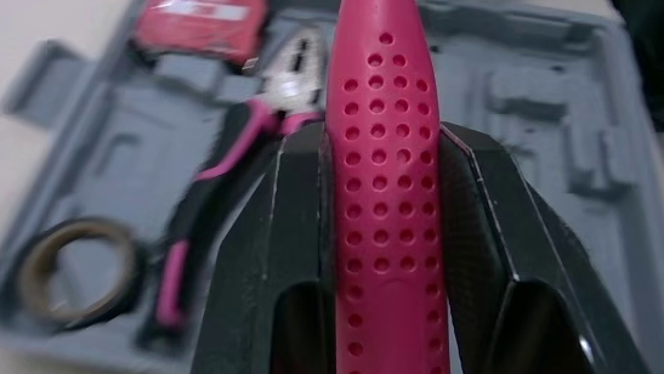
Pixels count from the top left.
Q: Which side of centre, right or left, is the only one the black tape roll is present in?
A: left
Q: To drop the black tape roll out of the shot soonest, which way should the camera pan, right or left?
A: right
